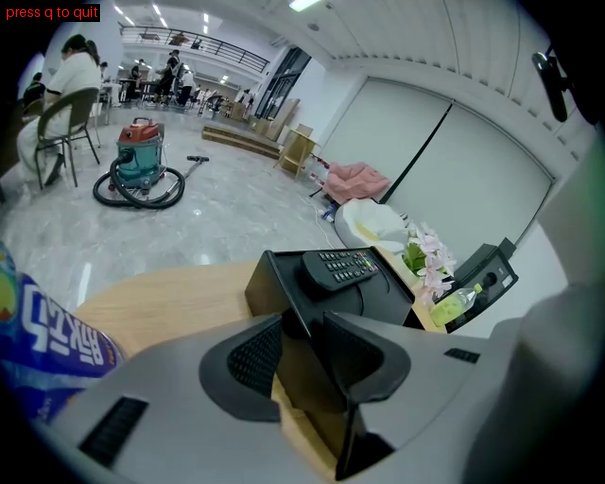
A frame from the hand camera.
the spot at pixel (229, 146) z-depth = 215.8 centimeters
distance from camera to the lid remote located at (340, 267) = 15.2 centimeters
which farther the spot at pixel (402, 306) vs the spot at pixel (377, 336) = the spot at pixel (402, 306)
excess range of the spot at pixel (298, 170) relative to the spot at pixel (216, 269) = 202.7 centimeters
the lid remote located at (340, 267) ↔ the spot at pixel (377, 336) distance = 9.3 centimeters
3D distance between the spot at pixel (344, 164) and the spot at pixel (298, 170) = 88.8 centimeters
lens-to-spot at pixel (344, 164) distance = 234.4 centimeters
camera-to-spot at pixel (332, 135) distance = 246.6 centimeters
